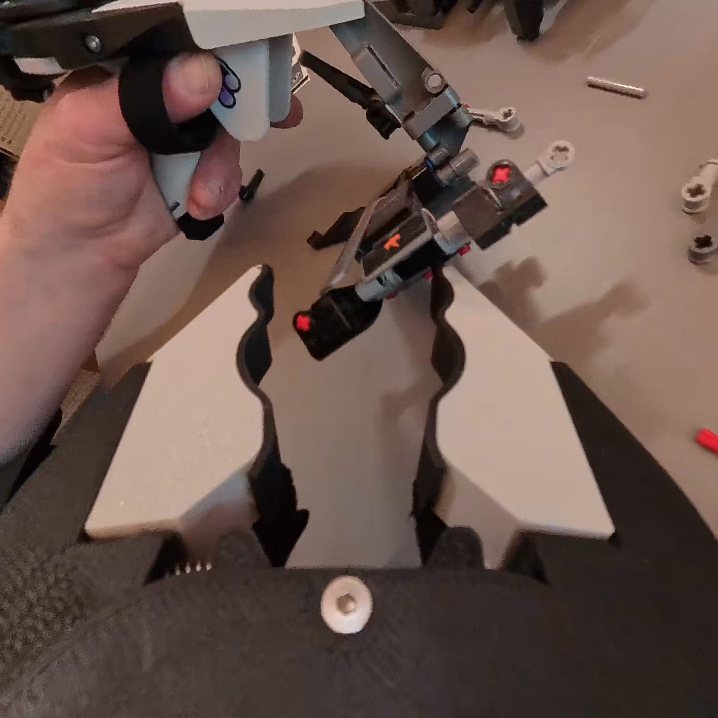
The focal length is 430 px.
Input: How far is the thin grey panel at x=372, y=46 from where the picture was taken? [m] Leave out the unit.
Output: 0.149
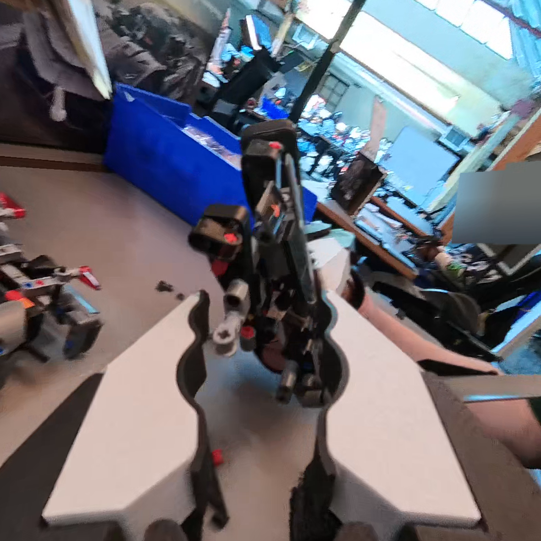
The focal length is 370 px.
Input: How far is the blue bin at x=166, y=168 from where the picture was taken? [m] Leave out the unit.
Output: 0.522
